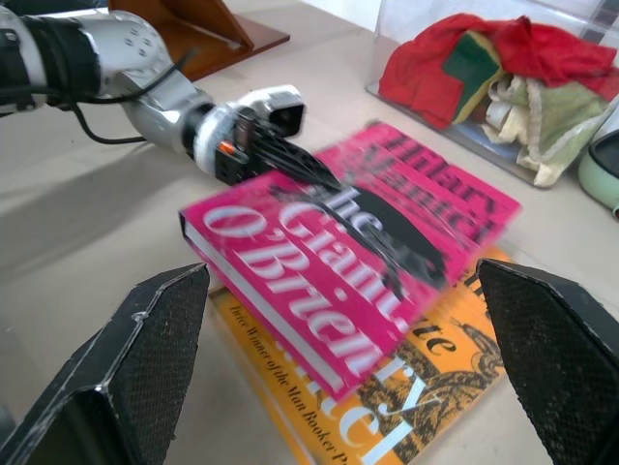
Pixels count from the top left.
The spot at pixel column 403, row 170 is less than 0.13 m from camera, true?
no
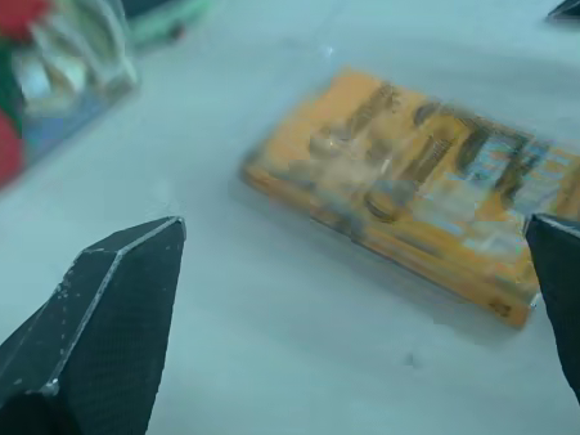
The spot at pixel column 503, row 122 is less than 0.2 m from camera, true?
no
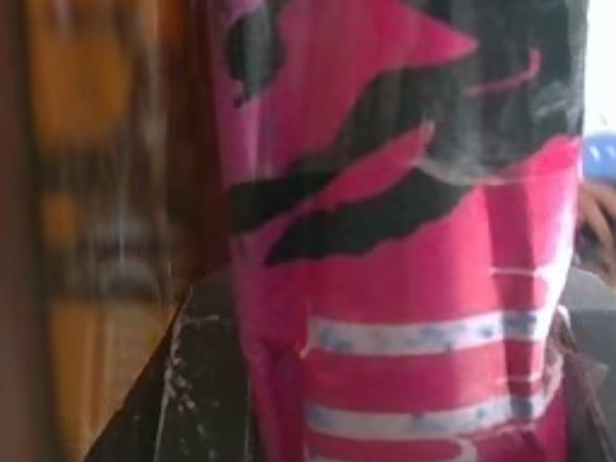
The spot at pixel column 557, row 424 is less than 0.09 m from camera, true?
yes
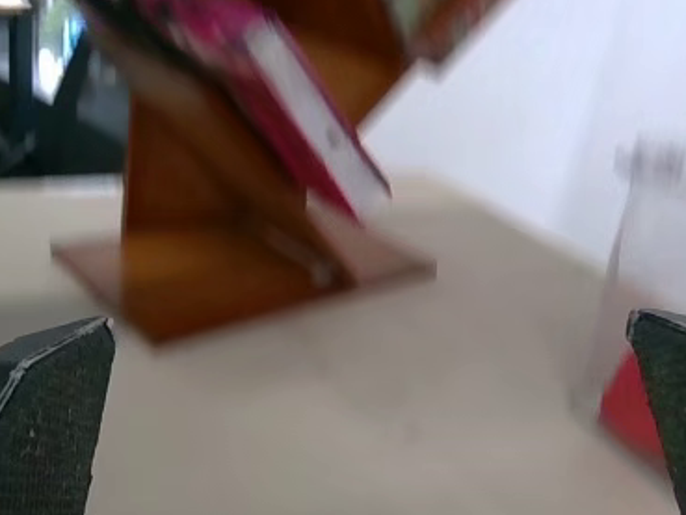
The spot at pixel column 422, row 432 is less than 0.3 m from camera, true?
no
